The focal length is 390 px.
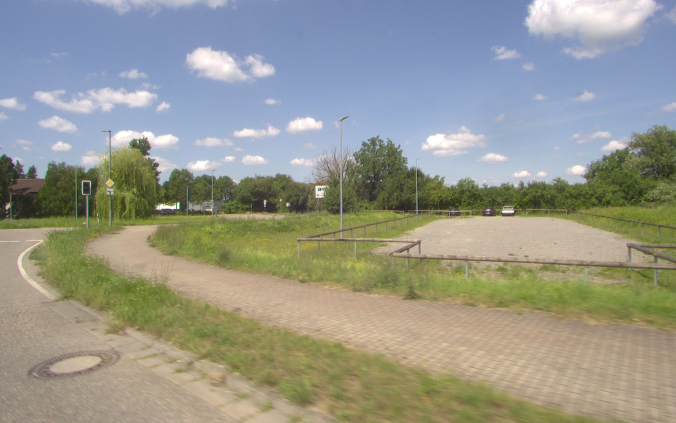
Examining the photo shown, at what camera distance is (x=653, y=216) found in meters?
37.7

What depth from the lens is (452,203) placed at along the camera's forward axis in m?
68.7

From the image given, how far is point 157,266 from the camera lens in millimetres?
10775

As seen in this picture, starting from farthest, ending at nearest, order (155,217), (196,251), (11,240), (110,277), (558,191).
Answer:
(558,191) > (155,217) > (11,240) > (196,251) > (110,277)

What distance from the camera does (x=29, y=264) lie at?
10.7m

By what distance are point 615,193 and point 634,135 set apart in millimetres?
10751

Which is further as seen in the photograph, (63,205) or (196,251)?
(63,205)

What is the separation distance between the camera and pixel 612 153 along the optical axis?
64273 millimetres

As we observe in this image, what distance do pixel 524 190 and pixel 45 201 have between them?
7712 centimetres

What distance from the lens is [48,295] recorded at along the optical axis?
7.04 m

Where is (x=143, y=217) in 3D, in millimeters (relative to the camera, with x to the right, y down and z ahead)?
(-24939, 789, 49250)

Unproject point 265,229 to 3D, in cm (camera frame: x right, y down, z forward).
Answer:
(-612, 145, 3235)

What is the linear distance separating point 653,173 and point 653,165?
1465mm

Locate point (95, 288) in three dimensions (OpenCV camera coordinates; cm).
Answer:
(-403, 123, 639)

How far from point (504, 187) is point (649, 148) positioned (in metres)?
22.4

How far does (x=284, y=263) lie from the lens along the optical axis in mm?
10453

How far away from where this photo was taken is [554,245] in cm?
2179

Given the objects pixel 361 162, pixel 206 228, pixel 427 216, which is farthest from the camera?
pixel 361 162

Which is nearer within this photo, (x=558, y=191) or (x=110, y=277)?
(x=110, y=277)

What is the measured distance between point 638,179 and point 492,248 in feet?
169

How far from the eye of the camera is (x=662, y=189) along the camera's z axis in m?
54.1

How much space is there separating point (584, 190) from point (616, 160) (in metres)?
9.19

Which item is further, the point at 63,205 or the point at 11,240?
the point at 63,205
